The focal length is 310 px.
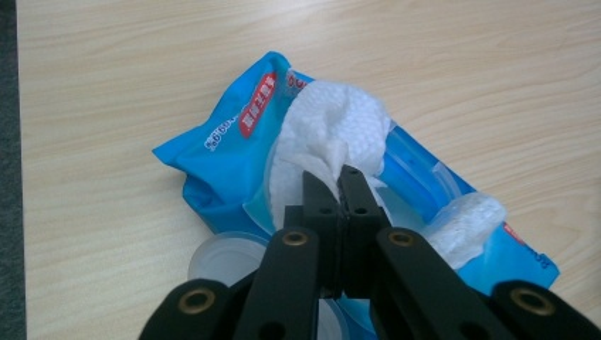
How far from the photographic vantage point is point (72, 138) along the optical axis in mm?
207

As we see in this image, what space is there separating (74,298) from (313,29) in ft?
0.875

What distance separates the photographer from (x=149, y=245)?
0.620 feet

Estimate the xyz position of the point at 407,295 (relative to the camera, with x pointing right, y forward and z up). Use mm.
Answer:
(19, 56, -23)

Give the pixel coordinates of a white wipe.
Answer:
(329, 138)

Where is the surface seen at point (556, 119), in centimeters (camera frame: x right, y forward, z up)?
(23.6, 28.1, 4.7)

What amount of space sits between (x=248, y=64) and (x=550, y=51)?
1.015 feet

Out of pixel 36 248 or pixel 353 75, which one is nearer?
pixel 36 248

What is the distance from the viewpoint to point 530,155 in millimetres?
262

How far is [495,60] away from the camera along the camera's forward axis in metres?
0.298

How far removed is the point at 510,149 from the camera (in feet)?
0.855

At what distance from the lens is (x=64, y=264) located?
178 millimetres

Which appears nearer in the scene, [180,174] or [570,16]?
[180,174]

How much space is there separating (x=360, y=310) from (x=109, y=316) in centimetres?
14.4

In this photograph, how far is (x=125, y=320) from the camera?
0.566 feet

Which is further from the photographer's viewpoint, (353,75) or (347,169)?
(353,75)

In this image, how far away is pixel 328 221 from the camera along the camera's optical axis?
0.082m

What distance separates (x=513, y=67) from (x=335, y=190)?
302 mm
